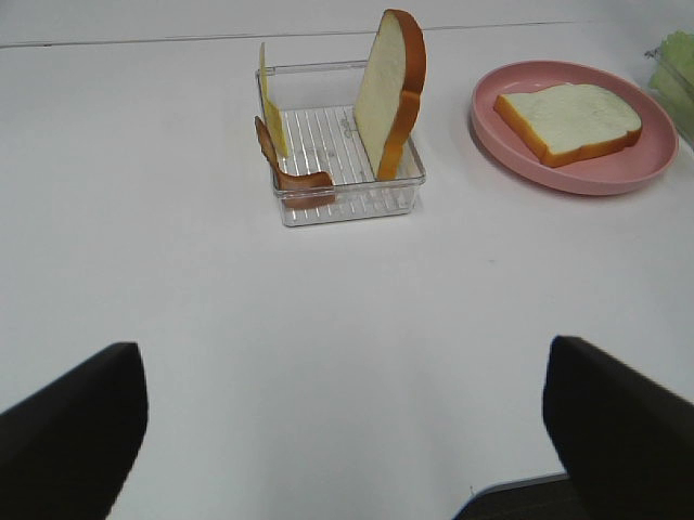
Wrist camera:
The image puts the spot at pixel <323, 363> at a depth of 0.395 m.
Seen from the camera, the spot at pixel <326, 70> lies at a depth of 0.573 m.
Ranking the spot at pixel <192, 303> and the spot at pixel <33, 171> by depth, the farther comes out as the spot at pixel <33, 171>.
The spot at pixel <355, 156> is at a depth of 0.549 m.
The distance between the camera and the spot at pixel <346, 458> comes out to 0.352 m.
